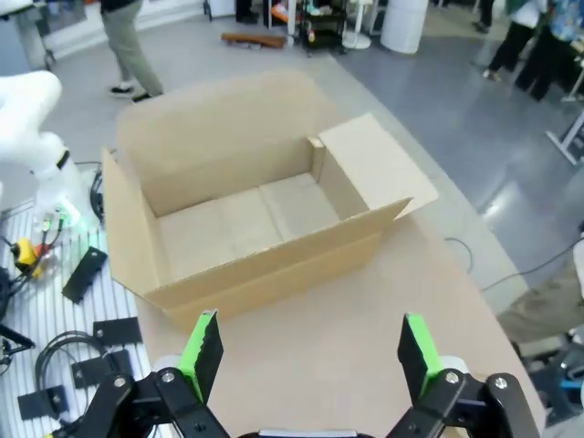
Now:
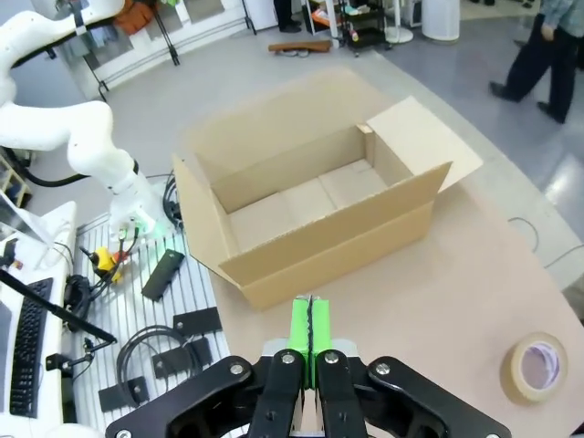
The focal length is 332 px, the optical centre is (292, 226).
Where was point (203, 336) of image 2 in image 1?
[124, 347]
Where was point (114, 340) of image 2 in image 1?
[32, 345]
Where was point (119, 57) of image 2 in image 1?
[71, 26]
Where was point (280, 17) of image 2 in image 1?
[239, 7]
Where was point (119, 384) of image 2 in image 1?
[38, 392]
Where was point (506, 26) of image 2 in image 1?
[467, 47]
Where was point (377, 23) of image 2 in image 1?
[336, 26]
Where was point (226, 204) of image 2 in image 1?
[156, 207]
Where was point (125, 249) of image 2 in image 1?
[48, 242]
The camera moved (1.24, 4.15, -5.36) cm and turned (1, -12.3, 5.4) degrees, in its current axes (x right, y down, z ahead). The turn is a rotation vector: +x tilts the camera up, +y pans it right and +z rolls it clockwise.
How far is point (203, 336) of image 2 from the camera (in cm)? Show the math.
Same point in image 1: (124, 347)
Lens distortion: too large to triangulate
Depth ~ 71.7 cm
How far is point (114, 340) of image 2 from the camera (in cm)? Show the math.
Same point in image 1: (32, 345)
Lens distortion: too large to triangulate
Depth ~ 66.5 cm
